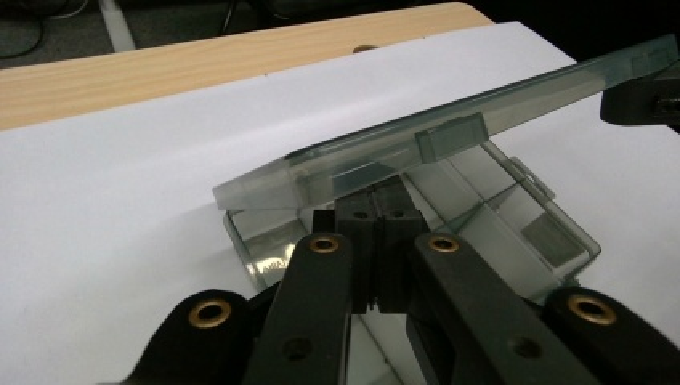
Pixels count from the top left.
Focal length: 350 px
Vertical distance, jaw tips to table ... 12 cm
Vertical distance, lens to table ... 21 cm
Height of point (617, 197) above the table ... 0 cm
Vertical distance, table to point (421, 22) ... 0 cm
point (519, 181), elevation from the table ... 4 cm
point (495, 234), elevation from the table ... 3 cm
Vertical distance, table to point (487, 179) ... 4 cm
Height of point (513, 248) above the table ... 4 cm
